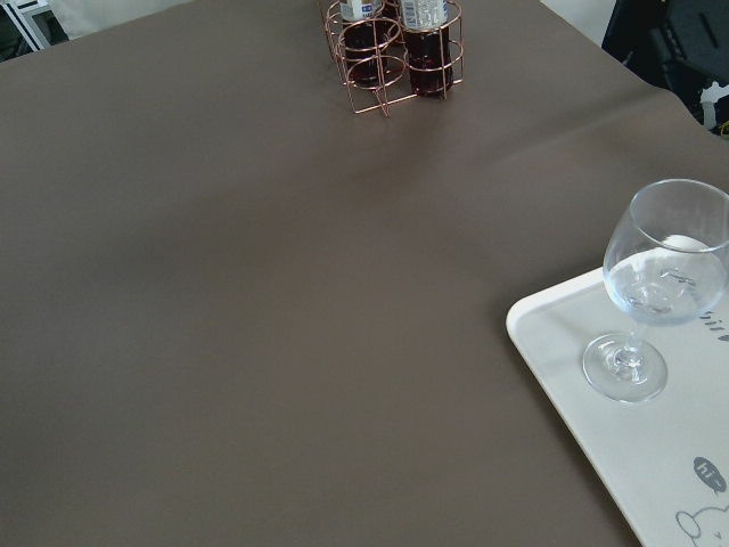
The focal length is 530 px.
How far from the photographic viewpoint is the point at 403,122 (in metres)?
0.77

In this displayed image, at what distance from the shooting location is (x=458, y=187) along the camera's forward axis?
664 millimetres

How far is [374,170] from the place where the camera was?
0.71 meters

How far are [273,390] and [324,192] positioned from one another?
0.29 meters

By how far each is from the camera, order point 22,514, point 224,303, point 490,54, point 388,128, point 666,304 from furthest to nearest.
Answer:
1. point 490,54
2. point 388,128
3. point 224,303
4. point 22,514
5. point 666,304

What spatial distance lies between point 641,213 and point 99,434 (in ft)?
1.74

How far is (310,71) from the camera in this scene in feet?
3.00

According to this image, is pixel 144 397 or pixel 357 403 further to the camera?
pixel 144 397

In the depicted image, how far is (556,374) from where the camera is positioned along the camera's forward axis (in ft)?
1.58

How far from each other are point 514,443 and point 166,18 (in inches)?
45.82

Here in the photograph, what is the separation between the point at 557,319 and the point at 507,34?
565mm

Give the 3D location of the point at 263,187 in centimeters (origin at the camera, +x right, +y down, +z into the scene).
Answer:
(-14.3, -11.8, 73.5)

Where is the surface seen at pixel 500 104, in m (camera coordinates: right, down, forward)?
(0.193, -0.240, 0.756)

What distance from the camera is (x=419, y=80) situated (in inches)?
30.92

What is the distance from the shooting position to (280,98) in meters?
0.87

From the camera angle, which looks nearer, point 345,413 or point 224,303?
point 345,413

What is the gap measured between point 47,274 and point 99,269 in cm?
7.9

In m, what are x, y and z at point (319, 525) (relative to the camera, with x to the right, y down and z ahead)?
(-0.039, 0.212, 0.439)

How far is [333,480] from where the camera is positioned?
1.512 ft

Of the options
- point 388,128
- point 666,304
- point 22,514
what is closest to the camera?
point 666,304

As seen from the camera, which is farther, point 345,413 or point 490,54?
point 490,54

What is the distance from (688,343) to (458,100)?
1.528 feet

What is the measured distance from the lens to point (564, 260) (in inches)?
22.18
